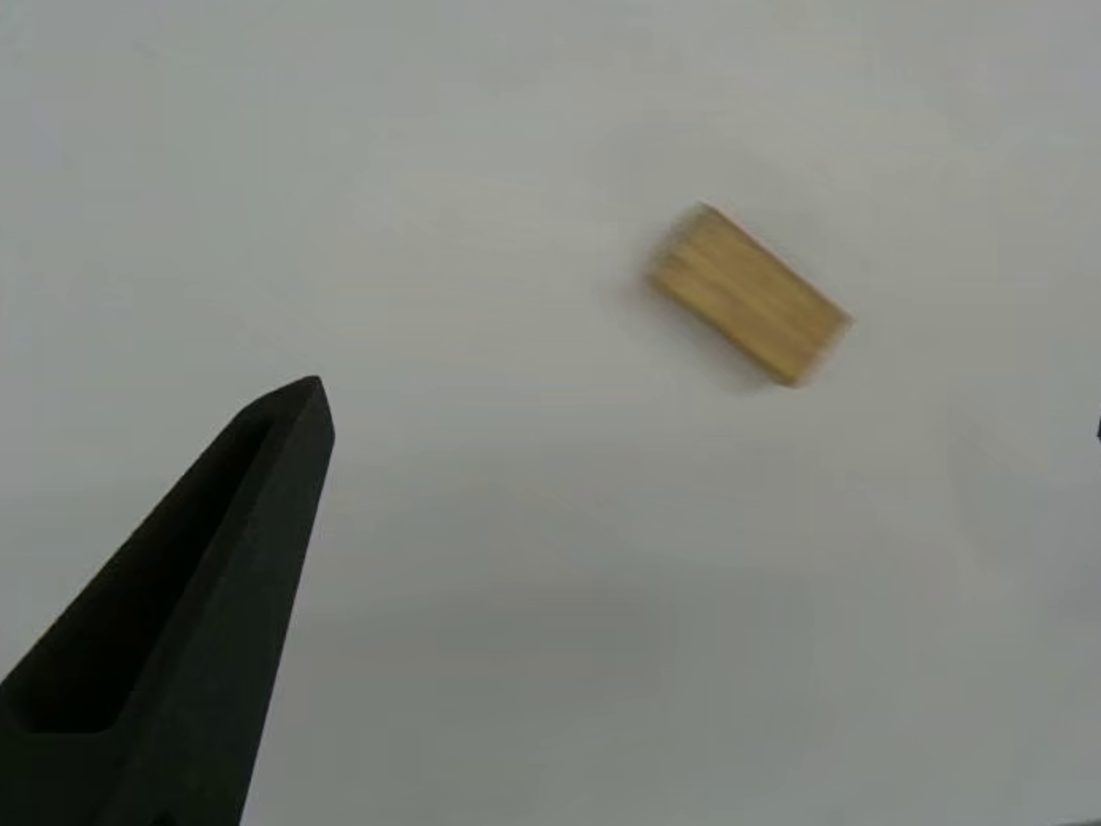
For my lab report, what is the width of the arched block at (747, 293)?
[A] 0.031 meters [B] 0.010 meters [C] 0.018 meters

[A]

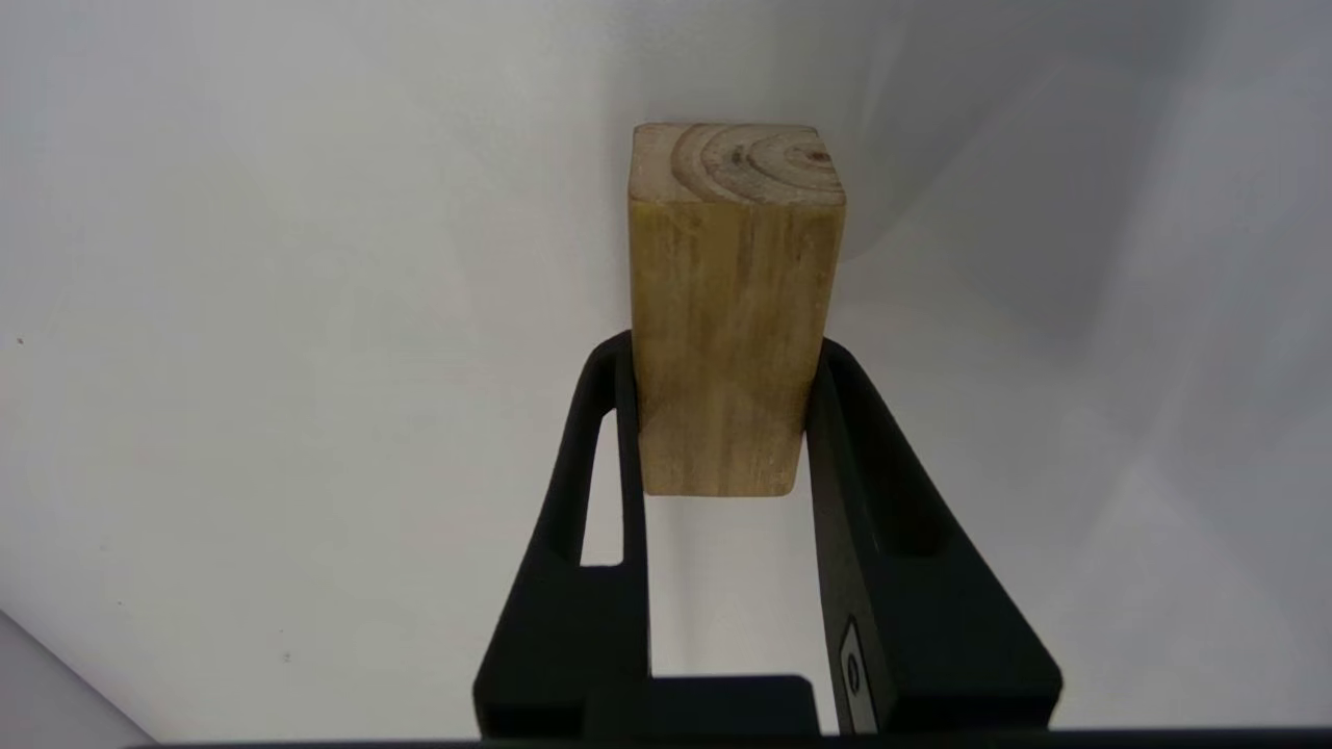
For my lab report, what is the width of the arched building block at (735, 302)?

0.028 meters

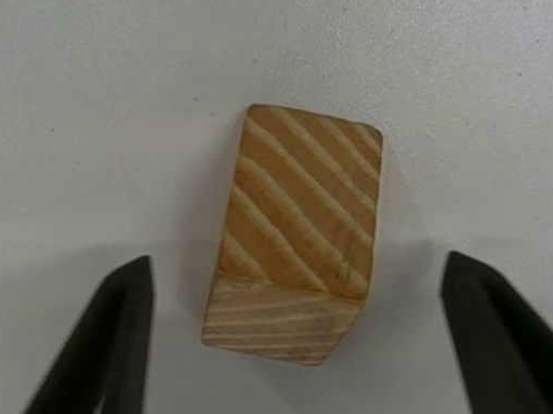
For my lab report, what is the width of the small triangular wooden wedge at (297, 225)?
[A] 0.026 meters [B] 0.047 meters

[A]

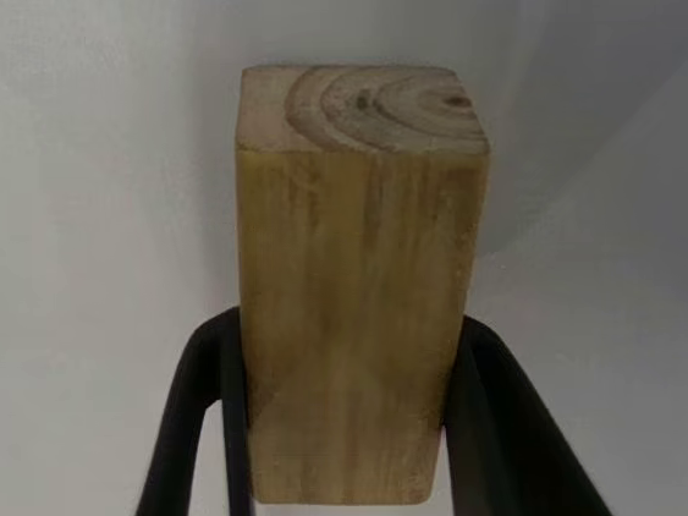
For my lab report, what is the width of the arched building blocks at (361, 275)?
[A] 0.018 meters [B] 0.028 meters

[B]

